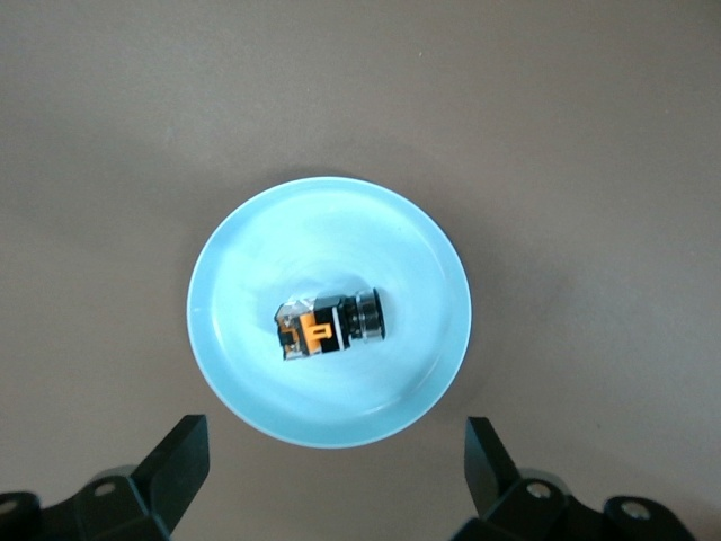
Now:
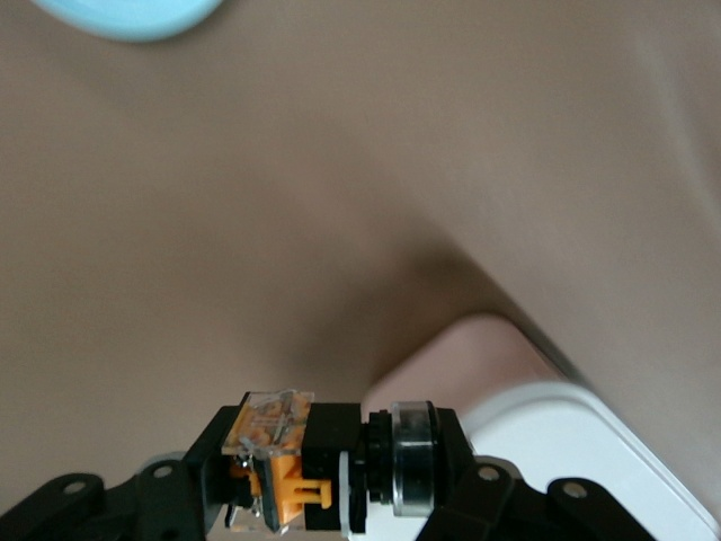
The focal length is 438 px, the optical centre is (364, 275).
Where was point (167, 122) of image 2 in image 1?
[402, 486]
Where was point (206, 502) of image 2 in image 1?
on the gripper
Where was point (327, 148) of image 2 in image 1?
[564, 462]
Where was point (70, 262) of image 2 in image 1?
out of view
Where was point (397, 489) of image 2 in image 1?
moved
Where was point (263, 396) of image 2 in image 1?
moved
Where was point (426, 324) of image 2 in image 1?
out of view
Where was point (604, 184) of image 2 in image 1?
out of view
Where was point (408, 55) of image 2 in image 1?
[629, 359]
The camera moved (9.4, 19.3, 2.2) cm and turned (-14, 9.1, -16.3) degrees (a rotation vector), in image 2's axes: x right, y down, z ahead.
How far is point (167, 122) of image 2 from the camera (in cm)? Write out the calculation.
Match in image 1: (402, 486)
Lens distortion: small
With the camera's turn undone = (402, 486) rotated by (14, -9.1, 16.3) degrees = (291, 361)
Parallax in y = 361 - 122 = 239 px
Pixels from centre = 361 - 275 = 86 px
Depth = (focal length * move down - pixels from centre * move ahead) / parallax = (438 * 19.3 - 86 * 2.2) / 239 = (8453.4 - 189.2) / 239 = 8264.2 / 239 = 34.6 cm
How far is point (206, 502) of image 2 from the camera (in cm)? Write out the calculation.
Match in image 1: it moves with the camera, so can't triangulate
Depth by eye ≈ 12.0 cm
